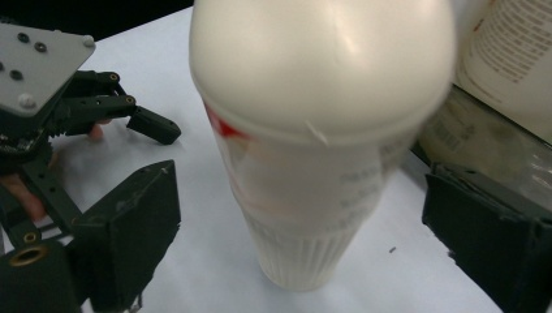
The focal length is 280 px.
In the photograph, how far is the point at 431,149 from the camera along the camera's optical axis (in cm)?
21.8

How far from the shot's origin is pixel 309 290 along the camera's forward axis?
182 mm

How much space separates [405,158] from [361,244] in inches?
3.38

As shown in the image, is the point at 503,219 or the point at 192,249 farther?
the point at 192,249

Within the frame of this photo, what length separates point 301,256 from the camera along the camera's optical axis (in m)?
0.14

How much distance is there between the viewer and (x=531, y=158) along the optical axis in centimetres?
15.7

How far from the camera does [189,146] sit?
255 mm

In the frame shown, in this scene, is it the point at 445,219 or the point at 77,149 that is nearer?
the point at 445,219

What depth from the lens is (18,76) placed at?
0.423 feet

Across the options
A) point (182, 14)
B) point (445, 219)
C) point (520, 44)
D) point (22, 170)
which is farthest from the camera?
point (182, 14)

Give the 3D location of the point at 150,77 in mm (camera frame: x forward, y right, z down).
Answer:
(310, -137, -86)

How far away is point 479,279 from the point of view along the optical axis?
0.07 meters

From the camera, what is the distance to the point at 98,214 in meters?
0.06

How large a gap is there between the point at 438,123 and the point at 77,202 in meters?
0.28

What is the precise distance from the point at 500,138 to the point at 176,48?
1.066ft

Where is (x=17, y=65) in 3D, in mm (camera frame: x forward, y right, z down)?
(131, -120, -42)

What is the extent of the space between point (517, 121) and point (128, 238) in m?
0.20
